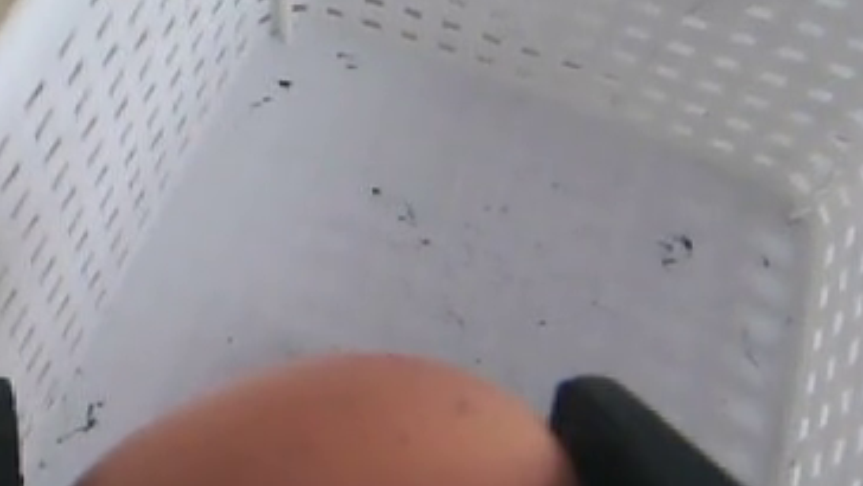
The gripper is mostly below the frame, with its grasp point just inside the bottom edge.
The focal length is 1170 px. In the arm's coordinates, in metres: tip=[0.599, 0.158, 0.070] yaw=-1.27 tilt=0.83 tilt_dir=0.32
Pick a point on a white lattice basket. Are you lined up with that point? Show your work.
White lattice basket: pixel (591, 205)
Going straight down, the gripper lands at: (292, 464)
Error right in the picture ≈ 0.064 m
Error up in the picture ≈ 0.073 m
Picture right, in the arm's axes = (cos(yaw), sin(yaw)) = (cos(-1.27), sin(-1.27)) = (0.296, -0.955)
Picture up, in the arm's axes = (-sin(yaw), cos(yaw)) = (0.955, 0.296)
Move = error right · picture right + error up · picture up = 0.064 · (0.296, -0.955) + 0.073 · (0.955, 0.296) = (0.089, -0.040) m
New position = tip + move = (0.599, 0.158) + (0.089, -0.040) = (0.688, 0.118) m
Distance to move = √(0.089² + (-0.040)²) = 0.098 m
Lined up (within 0.02 m)? 0.098 ≥ 0.02, so no
